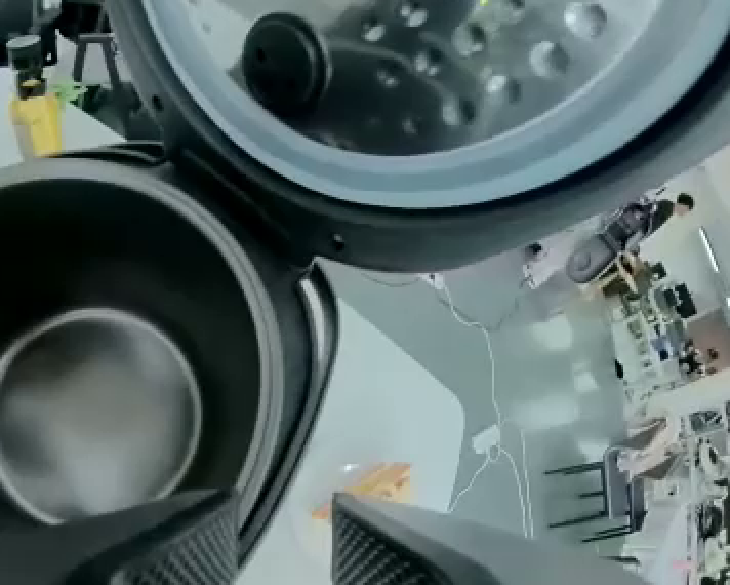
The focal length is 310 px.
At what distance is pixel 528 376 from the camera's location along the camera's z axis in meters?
2.037

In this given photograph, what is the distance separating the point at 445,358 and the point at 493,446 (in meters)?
0.537

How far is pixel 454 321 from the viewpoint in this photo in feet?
6.045

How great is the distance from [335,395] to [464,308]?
1734 millimetres

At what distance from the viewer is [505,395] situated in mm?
1795

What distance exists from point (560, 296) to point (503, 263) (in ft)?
3.407

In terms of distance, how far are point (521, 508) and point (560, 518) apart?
19.37 inches

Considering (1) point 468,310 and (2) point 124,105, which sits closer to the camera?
(2) point 124,105

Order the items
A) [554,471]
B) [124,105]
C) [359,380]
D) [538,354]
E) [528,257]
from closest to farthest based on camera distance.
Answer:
[359,380], [124,105], [554,471], [538,354], [528,257]

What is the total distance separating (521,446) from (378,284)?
1.275 m

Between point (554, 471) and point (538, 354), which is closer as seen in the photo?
point (554, 471)

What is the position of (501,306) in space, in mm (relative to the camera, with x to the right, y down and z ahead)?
(992, 85, 2259)

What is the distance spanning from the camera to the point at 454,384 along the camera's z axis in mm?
1582

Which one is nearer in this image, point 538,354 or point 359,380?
point 359,380

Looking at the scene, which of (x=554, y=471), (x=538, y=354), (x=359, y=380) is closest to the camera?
(x=359, y=380)

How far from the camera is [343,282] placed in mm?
1524

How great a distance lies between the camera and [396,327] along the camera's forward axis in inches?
61.28

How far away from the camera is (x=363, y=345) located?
0.428 metres

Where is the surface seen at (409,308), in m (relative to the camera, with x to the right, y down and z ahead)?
(0.235, 0.084, 1.675)

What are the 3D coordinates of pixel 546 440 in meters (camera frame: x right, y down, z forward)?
(1.243, 0.912, 1.845)

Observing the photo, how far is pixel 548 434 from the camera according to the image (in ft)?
6.204

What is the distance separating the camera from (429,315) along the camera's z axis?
1.744m

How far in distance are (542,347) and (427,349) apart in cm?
132.9
